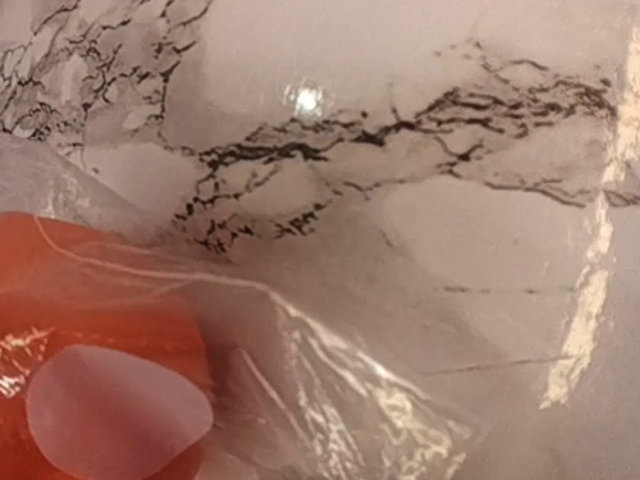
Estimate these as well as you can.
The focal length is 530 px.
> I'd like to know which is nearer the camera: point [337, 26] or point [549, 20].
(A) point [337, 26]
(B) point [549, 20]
B
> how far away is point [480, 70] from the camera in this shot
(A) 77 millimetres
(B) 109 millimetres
A
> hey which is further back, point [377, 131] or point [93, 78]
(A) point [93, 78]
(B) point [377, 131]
A
